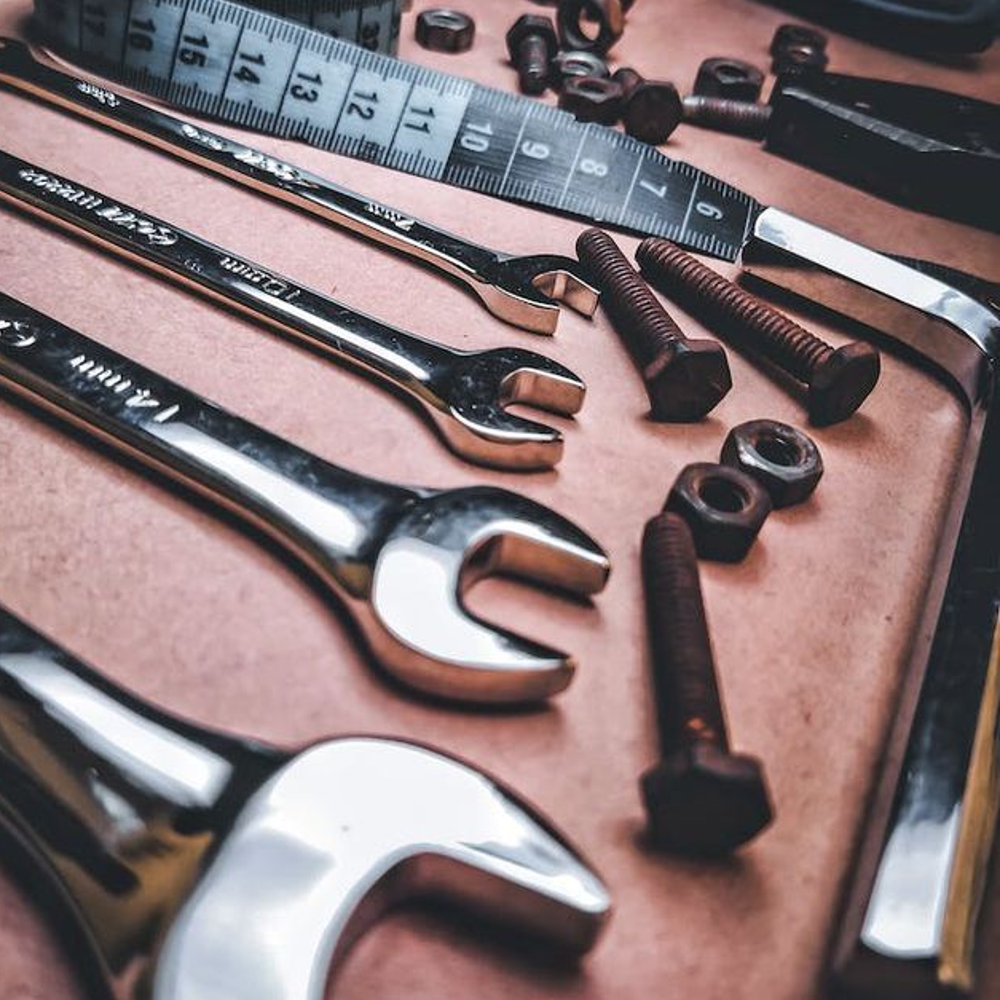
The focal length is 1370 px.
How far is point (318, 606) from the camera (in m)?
0.130
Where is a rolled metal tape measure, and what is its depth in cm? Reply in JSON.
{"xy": [334, 72], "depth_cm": 19.5}
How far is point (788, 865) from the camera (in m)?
0.116
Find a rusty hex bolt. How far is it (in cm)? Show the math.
Pixel: (692, 713)
Edge pixels: (661, 515), (715, 854)
Apparent size = sqrt((715 - 661)^2 + (854 - 515)^2) = 343 px
True size ≈ 2.9 cm
Depth = focal length * true size / apparent size = 1370 * 2.9 / 343 = 11.6 cm
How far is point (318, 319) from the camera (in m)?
0.157
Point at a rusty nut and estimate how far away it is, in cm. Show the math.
Pixel: (720, 509)
Edge pixels: (685, 469), (751, 546)
Apparent size = sqrt((751 - 685)^2 + (546 - 469)^2) = 101 px
True size ≈ 1.0 cm
Depth = focal length * true size / apparent size = 1370 * 1.0 / 101 = 13.6 cm
